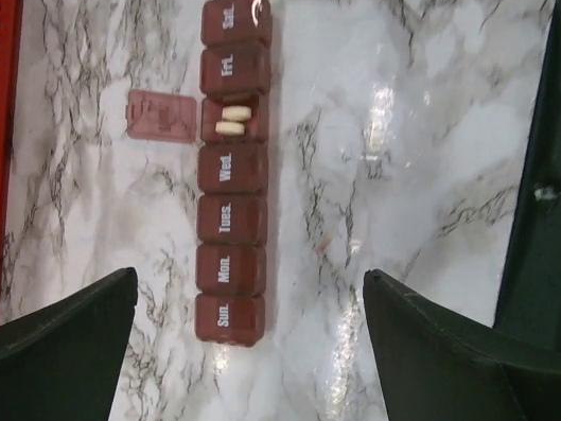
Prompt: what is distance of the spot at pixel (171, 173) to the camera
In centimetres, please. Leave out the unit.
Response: 27.6

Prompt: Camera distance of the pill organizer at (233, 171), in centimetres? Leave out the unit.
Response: 23.3

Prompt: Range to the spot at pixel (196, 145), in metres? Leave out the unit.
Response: 0.270

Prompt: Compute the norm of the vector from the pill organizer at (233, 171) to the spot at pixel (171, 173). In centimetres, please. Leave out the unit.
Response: 6.4

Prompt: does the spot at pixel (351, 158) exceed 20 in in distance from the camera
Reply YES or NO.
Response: NO

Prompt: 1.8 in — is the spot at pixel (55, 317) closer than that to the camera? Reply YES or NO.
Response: NO

